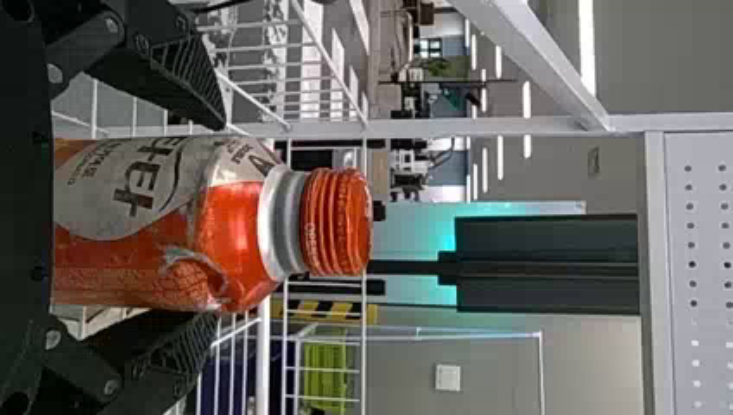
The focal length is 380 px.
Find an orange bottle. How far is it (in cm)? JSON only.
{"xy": [192, 220], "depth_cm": 11.0}
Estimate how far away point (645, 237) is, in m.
0.316
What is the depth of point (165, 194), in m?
0.112
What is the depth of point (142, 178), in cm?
11.5
